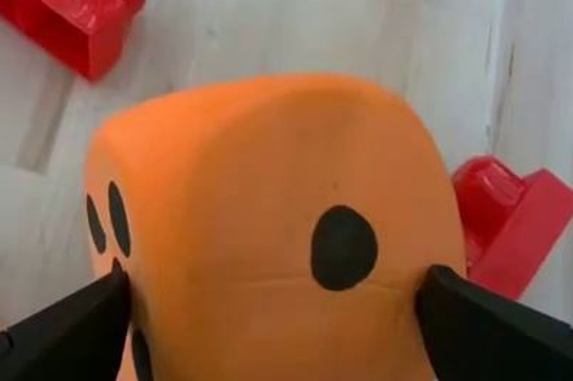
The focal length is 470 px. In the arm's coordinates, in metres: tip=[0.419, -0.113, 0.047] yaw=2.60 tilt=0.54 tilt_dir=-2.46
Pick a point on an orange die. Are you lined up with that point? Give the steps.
Orange die: pixel (261, 256)
Spot straight below the gripper: (274, 289)
Error right in the image ≈ -0.008 m
Error up in the image ≈ 0.006 m
Image right, in the arm's axes = (cos(yaw), sin(yaw)) = (cos(2.60), sin(2.60)) = (-0.857, 0.516)
Image up, in the arm's axes = (-sin(yaw), cos(yaw)) = (-0.516, -0.857)
Move = error right * image right + error up * image up = -0.008 * (-0.857, 0.516) + 0.006 * (-0.516, -0.857) = (0.004, -0.009) m
Goal = tip + move = (0.419, -0.113) + (0.004, -0.009) = (0.423, -0.122) m
Distance to move = sqrt(0.004^2 + (-0.009)^2) = 0.010 m
Lined up (within 0.02 m)? 0.010 < 0.02, so yes
